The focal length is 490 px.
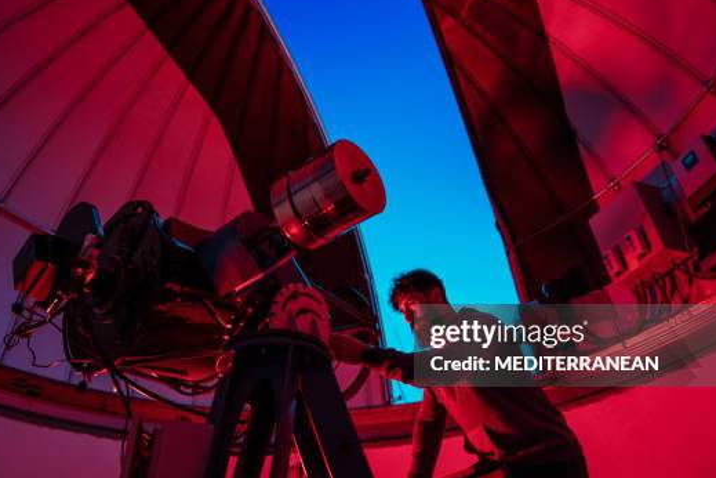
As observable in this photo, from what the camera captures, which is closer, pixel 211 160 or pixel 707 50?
pixel 707 50

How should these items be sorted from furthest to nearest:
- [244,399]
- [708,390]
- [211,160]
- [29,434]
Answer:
[211,160], [29,434], [708,390], [244,399]

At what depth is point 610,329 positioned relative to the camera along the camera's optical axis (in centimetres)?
585

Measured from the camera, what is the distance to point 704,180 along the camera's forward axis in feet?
13.6

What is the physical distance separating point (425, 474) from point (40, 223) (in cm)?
687

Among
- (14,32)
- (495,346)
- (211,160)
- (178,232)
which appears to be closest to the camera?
(178,232)

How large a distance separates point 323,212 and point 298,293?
0.88ft

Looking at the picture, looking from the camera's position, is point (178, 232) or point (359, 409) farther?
point (359, 409)

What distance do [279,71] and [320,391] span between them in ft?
27.4

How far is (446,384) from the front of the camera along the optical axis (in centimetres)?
251

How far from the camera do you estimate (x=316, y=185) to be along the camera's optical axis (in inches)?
60.7

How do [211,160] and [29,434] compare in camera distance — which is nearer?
[29,434]

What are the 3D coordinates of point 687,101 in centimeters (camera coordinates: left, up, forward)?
(-400, 166, 619)

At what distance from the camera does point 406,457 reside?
6.23 metres

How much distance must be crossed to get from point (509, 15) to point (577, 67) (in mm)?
1252

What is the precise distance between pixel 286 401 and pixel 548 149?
24.9ft

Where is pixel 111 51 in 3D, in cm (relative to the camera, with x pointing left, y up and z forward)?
(387, 292, 762)

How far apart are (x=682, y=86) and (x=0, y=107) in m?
8.96

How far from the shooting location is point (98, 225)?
83.0 inches

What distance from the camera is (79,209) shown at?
2.22 metres

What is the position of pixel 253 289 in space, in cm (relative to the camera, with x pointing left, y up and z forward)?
(38, -18, 175)

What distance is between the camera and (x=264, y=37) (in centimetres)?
843

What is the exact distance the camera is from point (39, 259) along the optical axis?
199 centimetres
